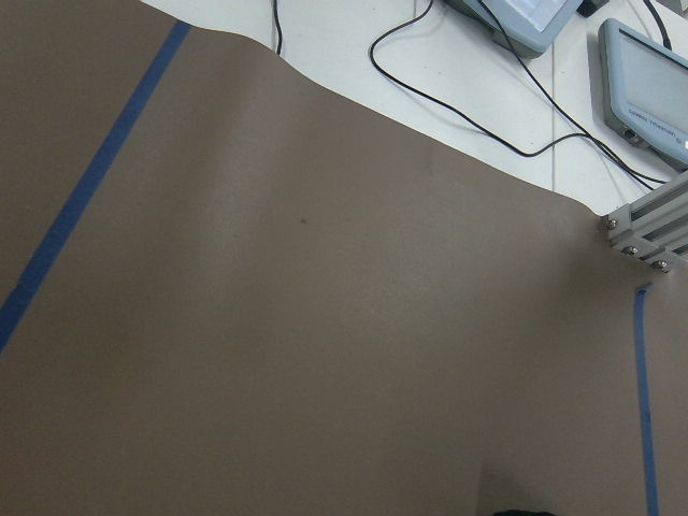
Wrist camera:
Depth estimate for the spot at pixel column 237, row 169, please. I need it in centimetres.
31.6
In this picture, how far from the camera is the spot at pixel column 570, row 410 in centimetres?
33.4
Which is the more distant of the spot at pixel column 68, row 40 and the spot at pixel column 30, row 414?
spot at pixel column 68, row 40
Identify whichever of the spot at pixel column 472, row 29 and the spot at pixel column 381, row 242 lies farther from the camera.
spot at pixel column 472, row 29
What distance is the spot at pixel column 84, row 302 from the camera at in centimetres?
25.1
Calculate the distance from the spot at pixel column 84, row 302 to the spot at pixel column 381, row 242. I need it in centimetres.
17.9
